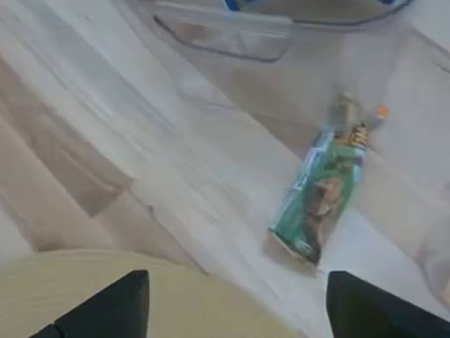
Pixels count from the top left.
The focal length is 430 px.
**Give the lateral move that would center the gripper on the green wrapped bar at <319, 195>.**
right: 6.4 cm

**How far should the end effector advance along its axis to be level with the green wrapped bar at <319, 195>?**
about 16.1 cm

